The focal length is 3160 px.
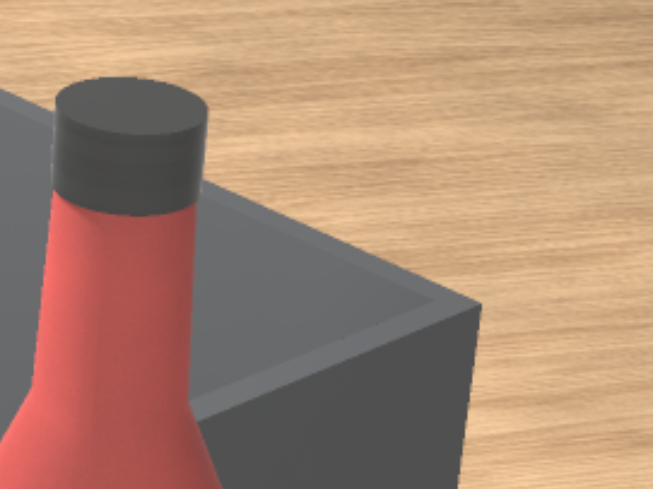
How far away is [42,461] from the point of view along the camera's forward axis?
63.0cm

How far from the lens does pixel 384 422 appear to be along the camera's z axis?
0.845 meters

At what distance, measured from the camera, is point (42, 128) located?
949mm

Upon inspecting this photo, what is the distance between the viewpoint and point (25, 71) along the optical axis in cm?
145.3
